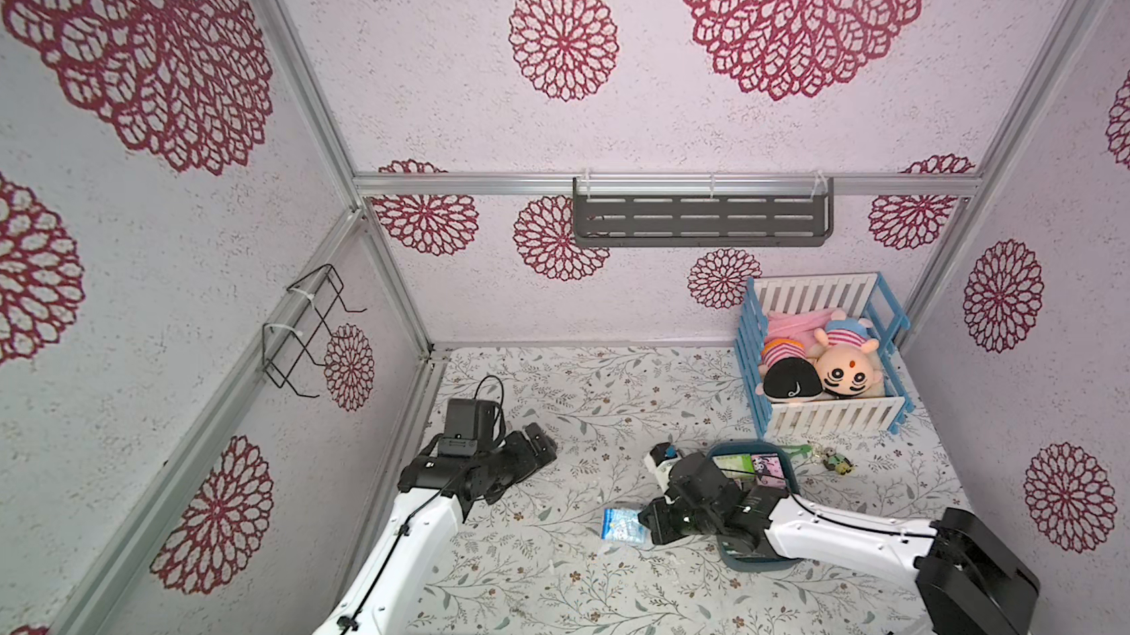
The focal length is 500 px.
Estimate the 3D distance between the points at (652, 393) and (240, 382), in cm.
74.3
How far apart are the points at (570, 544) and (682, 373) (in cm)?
48.4
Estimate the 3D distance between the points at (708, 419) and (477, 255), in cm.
62.0
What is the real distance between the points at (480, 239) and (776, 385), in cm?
69.4
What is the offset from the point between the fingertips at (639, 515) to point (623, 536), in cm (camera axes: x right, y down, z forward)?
-2.8, 3.5, -0.6
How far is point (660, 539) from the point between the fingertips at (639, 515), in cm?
11.4
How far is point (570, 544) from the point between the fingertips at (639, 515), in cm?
16.4
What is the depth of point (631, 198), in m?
0.954
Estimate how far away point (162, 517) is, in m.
0.557
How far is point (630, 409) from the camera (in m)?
1.121
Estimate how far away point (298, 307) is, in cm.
78.0
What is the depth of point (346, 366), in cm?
96.4
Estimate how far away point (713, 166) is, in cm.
94.5
